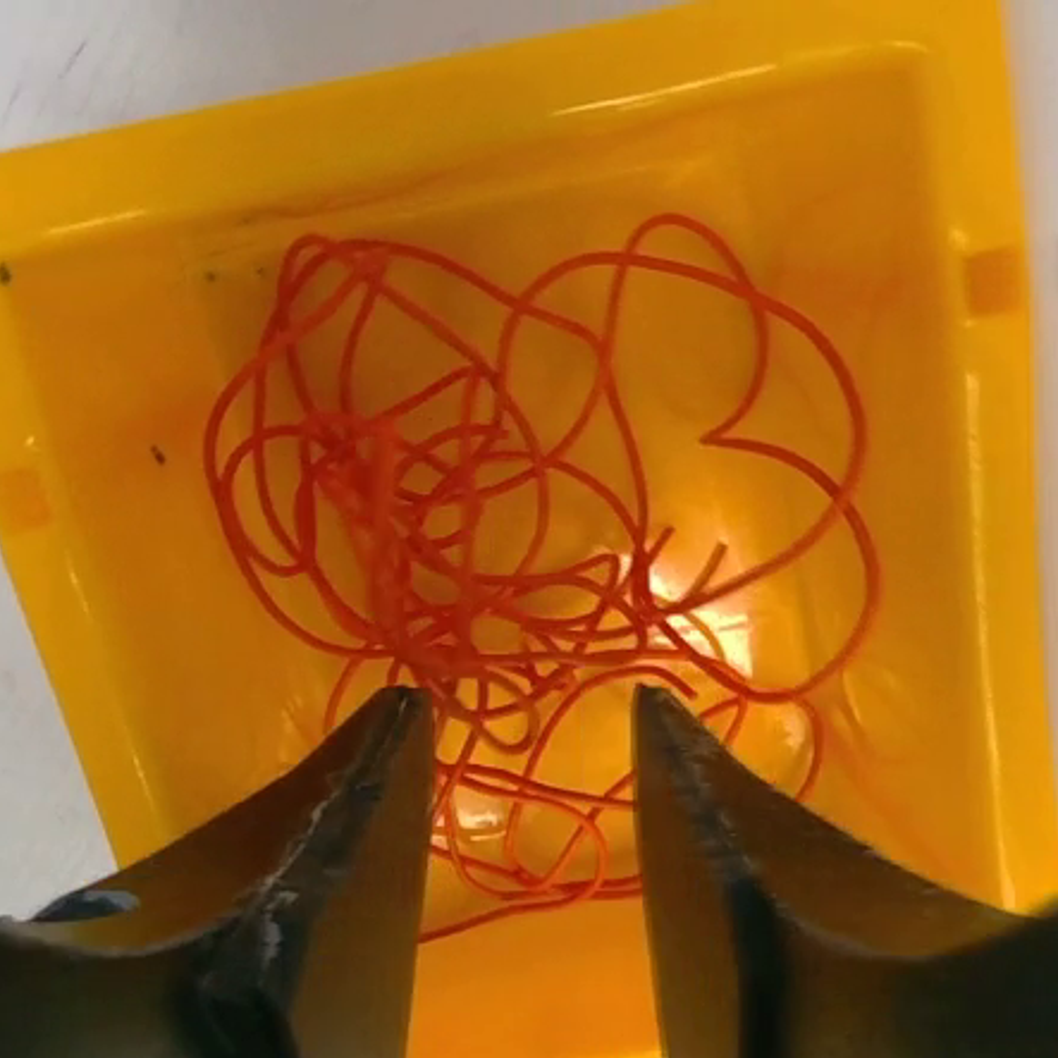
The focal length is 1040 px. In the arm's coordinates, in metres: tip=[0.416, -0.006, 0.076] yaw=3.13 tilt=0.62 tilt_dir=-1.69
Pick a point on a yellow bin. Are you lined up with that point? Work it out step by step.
Yellow bin: at (748, 137)
Where the gripper would land if it went straight down: (516, 611)
Offset right in the picture ≈ 0.039 m
Offset up in the picture ≈ 0.083 m
Picture right, in the arm's axes = (cos(yaw), sin(yaw)) = (cos(3.13), sin(3.13)) = (-1.000, 0.012)
Picture up, in the arm's axes = (-sin(yaw), cos(yaw)) = (-0.012, -1.000)
Move = offset right * picture right + offset up * picture up = 0.039 * (-1.000, 0.012) + 0.083 * (-0.012, -1.000) = (-0.040, -0.083) m
New position = tip + move = (0.416, -0.006) + (-0.040, -0.083) = (0.376, -0.089) m
Distance to move = sqrt((-0.040)^2 + (-0.083)^2) = 0.092 m
Lined up (within 0.02 m)? 0.092 >= 0.02, so no
